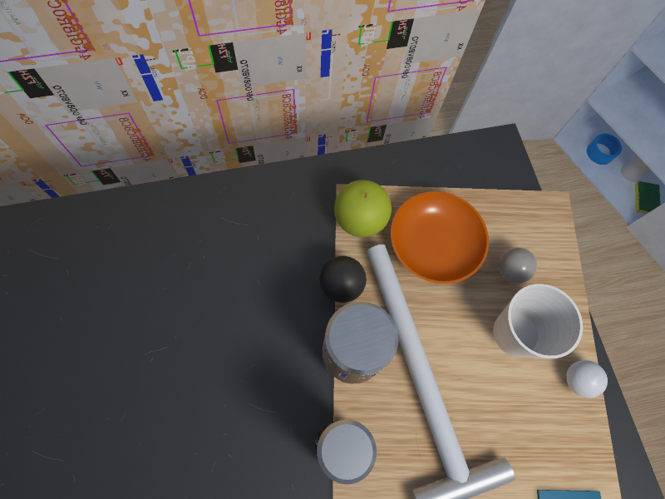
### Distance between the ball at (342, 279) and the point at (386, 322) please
9.1 cm.

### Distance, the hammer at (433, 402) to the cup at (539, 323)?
17.0 cm.

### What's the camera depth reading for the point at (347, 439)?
42.9 cm.

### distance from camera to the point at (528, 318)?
60.9 cm.

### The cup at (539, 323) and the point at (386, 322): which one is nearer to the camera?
The point at (386, 322).

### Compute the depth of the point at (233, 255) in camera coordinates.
62.6 cm.

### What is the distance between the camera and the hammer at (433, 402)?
54.8 cm.

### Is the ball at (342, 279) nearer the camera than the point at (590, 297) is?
Yes.

